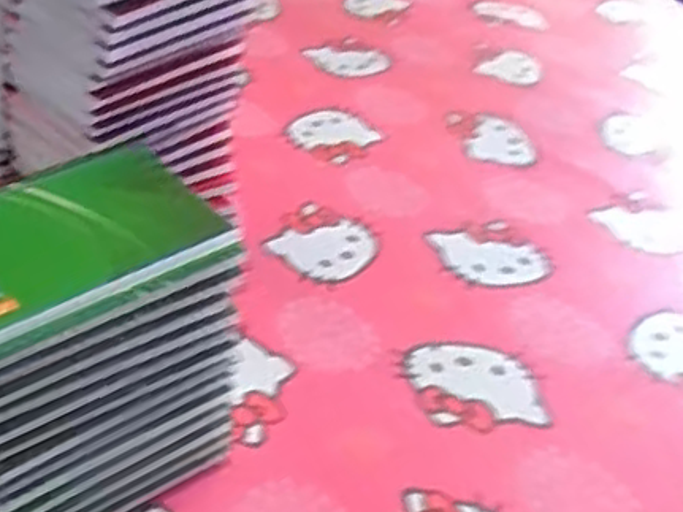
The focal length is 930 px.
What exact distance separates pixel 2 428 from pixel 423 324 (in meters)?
0.326

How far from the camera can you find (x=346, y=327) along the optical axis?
0.616 meters

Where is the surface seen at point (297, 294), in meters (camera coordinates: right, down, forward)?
(-0.031, 0.026, 0.629)

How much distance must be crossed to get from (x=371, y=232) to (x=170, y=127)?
17.8 cm

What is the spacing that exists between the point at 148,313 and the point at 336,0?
702mm

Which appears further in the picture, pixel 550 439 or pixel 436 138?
pixel 436 138

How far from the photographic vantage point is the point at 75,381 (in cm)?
38.4

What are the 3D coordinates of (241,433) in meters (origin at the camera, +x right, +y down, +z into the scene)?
(-0.057, 0.100, 0.525)

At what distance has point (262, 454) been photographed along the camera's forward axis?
1.692 ft

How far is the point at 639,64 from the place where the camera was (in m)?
1.057

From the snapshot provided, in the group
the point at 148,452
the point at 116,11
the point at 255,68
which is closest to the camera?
the point at 148,452

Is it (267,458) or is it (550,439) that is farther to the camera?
(550,439)

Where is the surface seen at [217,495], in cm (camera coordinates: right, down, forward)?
(-6.6, 12.6, 49.0)

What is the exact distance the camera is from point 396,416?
1.852 ft

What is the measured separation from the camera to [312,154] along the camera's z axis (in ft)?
2.544

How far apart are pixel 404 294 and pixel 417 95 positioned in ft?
0.933

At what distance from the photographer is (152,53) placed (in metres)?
0.548

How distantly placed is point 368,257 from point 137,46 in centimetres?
23.7

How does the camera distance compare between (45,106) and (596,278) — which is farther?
(596,278)

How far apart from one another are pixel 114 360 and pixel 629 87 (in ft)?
2.481

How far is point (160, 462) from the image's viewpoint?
18.19 inches

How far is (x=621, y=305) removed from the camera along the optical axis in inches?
27.21

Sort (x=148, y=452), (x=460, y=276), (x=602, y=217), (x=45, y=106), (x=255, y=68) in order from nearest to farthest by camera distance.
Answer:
(x=148, y=452) < (x=45, y=106) < (x=460, y=276) < (x=602, y=217) < (x=255, y=68)
